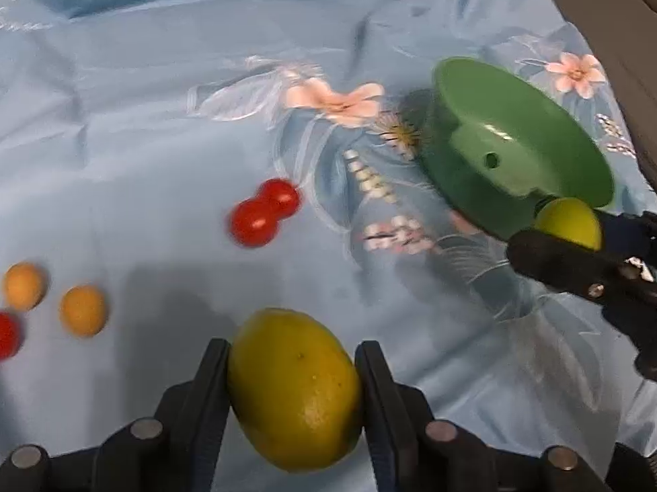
With y measured upward from the image's bottom edge, which of the red tomato @ (255, 220) or the yellow fruit @ (292, 378) comes first when sorting by y ascending? -> the yellow fruit
Suppose scene points in front of the lens get negative z values. Which object's z is the minimum of the two, the yellow fruit @ (292, 378) or the red tomato @ (255, 220)? -> the red tomato
